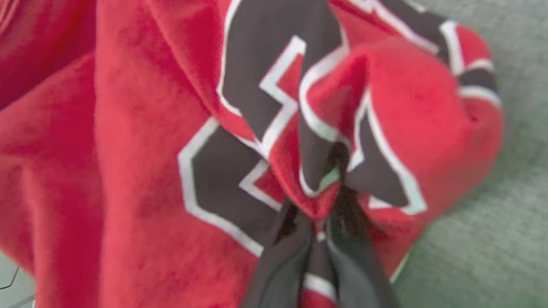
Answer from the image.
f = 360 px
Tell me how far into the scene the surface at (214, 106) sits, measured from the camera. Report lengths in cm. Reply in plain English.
Depth: 10 cm.
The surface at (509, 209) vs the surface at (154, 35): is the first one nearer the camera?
yes
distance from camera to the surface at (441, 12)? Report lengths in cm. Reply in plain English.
Estimated at 9 cm.
